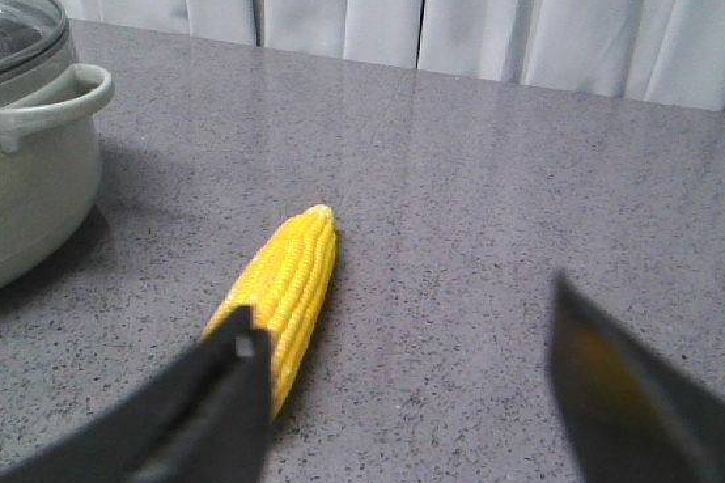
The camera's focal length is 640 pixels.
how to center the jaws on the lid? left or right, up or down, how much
248 millimeters left, then 13 millimeters up
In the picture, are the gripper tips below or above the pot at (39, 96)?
below
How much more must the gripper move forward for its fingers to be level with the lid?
332 millimeters
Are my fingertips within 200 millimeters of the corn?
no
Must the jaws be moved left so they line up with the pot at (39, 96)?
yes
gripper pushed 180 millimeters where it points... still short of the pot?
yes
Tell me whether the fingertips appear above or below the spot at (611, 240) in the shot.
below
